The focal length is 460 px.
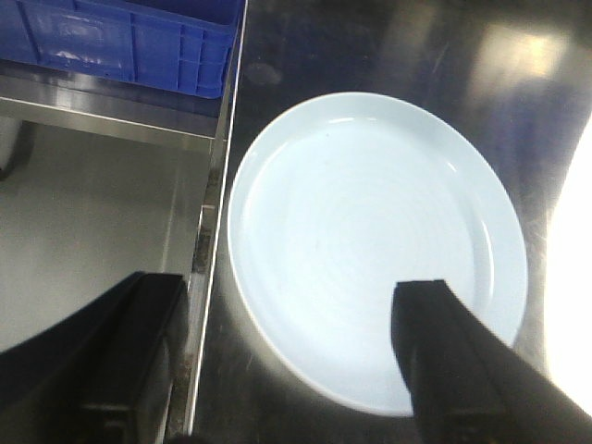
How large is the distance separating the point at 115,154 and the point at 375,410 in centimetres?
102.6

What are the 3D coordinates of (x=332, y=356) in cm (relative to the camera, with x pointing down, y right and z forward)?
(8.3, 2.5, 24.3)

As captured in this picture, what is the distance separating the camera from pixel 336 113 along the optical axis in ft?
0.960

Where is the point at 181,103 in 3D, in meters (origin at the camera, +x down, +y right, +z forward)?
(-0.158, -0.166, 0.741)

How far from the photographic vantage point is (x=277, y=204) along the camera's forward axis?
272 mm

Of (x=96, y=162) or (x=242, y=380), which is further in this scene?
(x=96, y=162)

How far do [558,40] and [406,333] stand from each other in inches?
15.69

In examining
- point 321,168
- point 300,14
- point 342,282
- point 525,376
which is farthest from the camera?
point 300,14

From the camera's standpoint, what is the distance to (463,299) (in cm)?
27.7

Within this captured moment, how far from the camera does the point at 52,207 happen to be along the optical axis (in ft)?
3.381

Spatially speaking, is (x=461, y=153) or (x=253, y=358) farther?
(x=461, y=153)

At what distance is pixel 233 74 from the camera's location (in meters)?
0.316

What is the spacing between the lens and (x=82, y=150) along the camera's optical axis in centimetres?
109.9

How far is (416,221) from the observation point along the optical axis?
292 millimetres

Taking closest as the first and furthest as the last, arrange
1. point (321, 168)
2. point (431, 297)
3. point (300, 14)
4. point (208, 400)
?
1. point (431, 297)
2. point (208, 400)
3. point (321, 168)
4. point (300, 14)

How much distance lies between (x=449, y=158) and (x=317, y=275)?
0.400 feet

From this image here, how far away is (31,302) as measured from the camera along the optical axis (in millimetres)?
948

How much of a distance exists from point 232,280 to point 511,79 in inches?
10.82

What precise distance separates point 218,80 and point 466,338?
66.7 centimetres

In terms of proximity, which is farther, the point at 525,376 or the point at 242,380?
the point at 242,380

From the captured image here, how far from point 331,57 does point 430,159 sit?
0.327ft

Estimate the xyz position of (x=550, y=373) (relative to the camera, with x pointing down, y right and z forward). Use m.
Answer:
(0.104, 0.161, 0.278)

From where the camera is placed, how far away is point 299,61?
31.7cm
